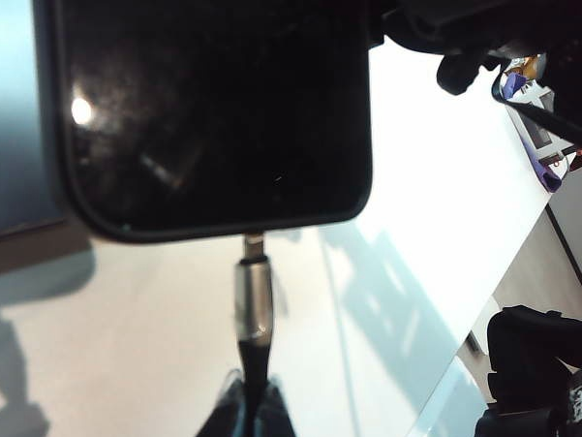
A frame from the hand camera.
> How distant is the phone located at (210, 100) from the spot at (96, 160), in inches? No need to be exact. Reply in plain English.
I get 1 in.
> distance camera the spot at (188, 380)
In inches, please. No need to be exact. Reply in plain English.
The depth is 8 in.
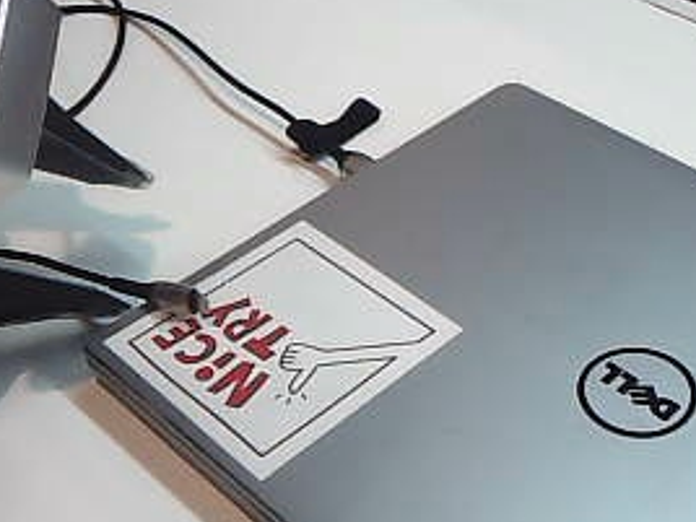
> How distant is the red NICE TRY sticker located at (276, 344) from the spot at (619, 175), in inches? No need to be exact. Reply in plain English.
I get 6 in.
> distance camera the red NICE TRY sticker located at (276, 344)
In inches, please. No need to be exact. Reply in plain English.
The depth is 17 in.
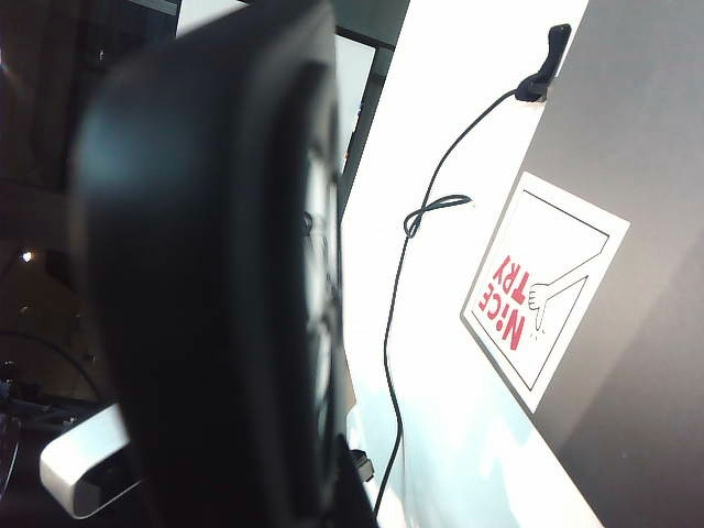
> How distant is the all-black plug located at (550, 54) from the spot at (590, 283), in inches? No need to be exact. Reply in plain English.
I get 7 in.
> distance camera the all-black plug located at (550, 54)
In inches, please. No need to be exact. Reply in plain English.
The depth is 12 in.
